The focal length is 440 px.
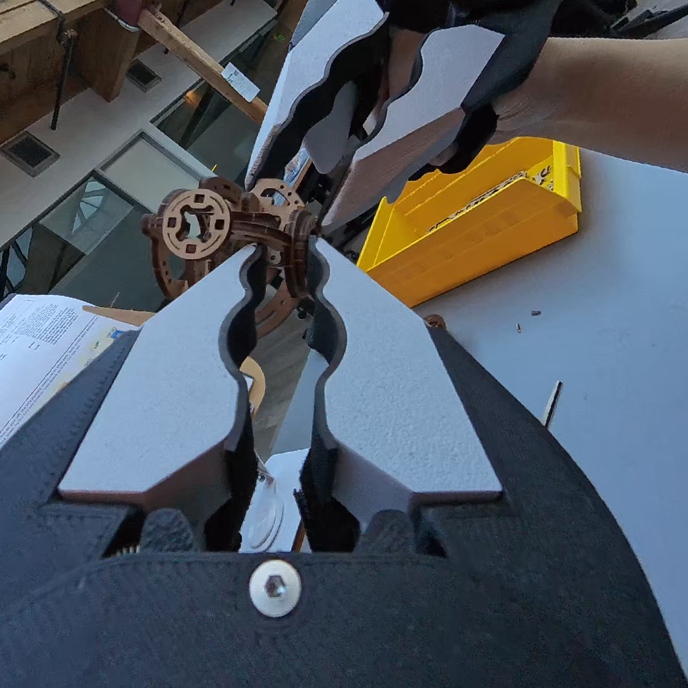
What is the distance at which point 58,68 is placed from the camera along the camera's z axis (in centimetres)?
418.5

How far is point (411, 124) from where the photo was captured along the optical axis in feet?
0.475

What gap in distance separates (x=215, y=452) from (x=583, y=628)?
0.051 metres

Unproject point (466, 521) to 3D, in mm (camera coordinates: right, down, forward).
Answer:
(16, 23, 67)

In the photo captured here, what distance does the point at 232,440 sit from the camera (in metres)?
0.073

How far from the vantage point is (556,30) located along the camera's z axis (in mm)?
1716

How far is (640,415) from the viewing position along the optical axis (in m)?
0.362

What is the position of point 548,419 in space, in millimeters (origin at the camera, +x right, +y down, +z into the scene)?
(170, 59, 416)

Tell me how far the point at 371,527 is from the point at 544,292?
0.492 metres

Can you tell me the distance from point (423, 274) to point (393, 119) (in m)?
0.478

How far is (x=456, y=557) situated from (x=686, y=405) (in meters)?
0.353

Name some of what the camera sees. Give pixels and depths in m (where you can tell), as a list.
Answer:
- small round wooden model [195,224]
- yellow bin [474,214]: 0.506 m

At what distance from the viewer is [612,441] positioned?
0.367 metres

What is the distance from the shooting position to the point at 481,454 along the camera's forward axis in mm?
75

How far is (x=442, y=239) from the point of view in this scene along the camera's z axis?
55.1 cm
